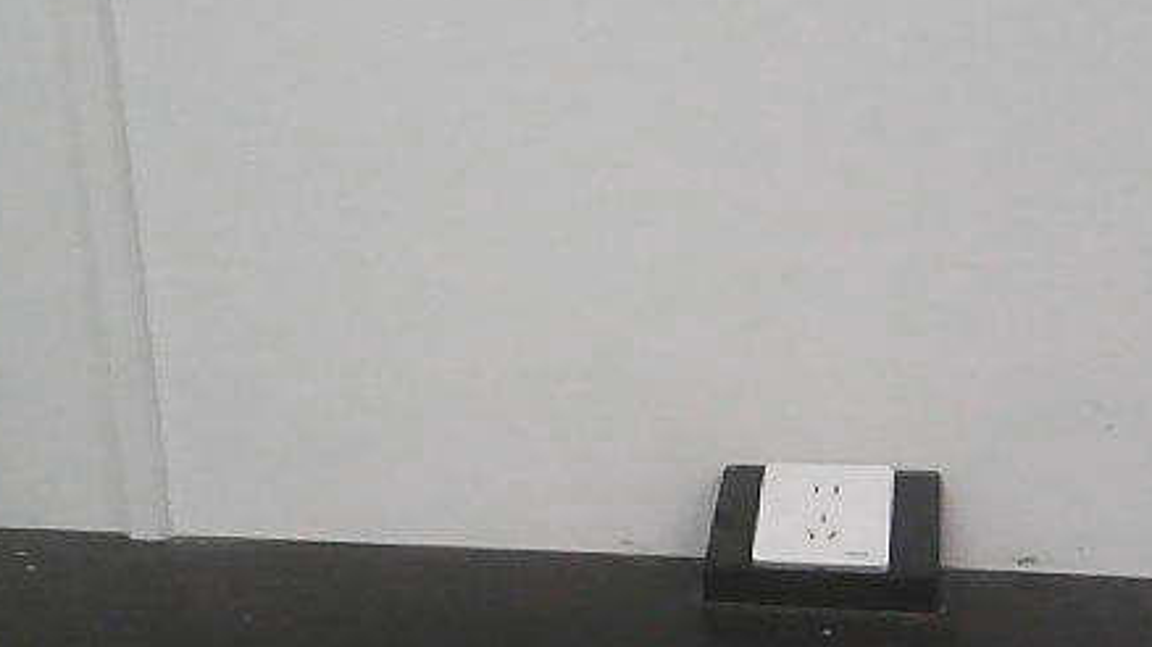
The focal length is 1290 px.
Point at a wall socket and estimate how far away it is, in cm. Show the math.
Position in the image: (827, 516)
Opposite edges: (757, 513), (891, 520)
Size in pixels = sqrt((891 - 757)**2 + (520 - 513)**2) = 134 px
Real size ~ 8.7 cm
Distance = focal length * real size / size in pixels = 1290 * 8.7 / 134 = 83.8 cm
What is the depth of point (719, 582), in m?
0.819
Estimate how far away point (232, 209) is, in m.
0.909
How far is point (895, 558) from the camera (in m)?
0.808
